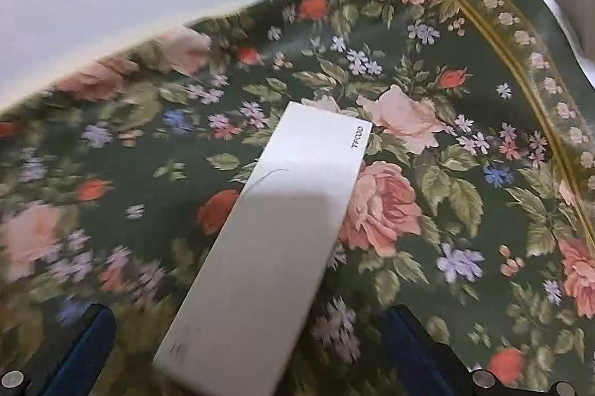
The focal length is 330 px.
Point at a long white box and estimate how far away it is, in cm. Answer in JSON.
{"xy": [234, 332], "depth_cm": 13.5}
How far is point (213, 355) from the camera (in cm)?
13.1
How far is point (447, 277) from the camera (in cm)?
13.3
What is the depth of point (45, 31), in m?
0.175
